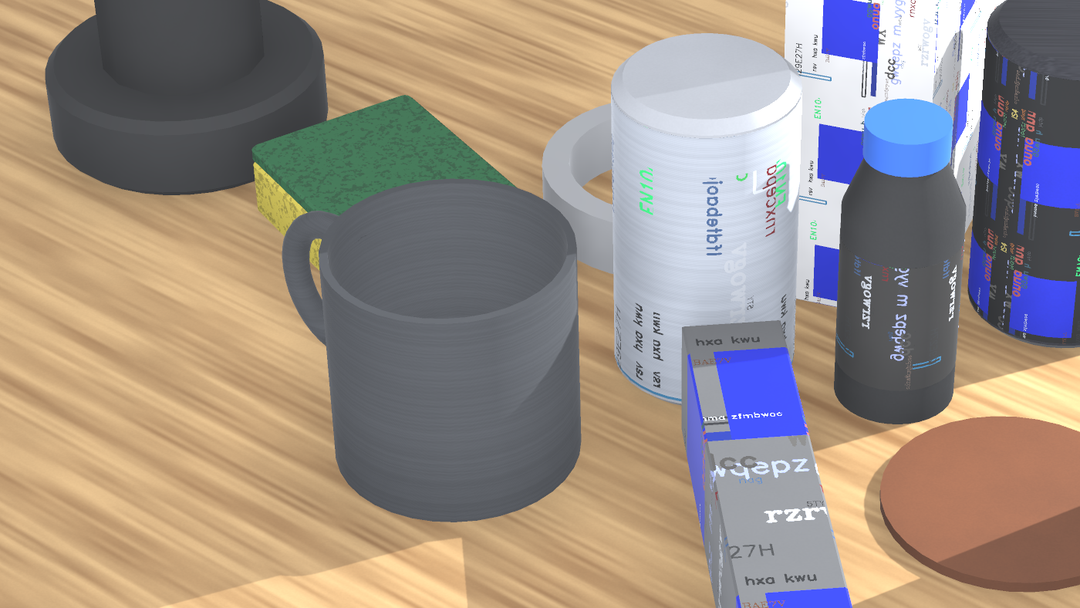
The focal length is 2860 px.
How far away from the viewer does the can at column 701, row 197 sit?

97.4 cm

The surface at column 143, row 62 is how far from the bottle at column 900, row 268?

33.8 cm

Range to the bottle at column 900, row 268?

98.2 cm

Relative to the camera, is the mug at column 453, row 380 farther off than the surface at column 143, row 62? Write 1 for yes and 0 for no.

0

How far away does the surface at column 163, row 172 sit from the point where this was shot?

114.5 cm

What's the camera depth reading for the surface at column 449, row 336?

93.7 cm

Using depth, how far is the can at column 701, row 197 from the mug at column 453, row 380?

10.7 cm

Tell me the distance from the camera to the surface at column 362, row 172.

110.9 cm

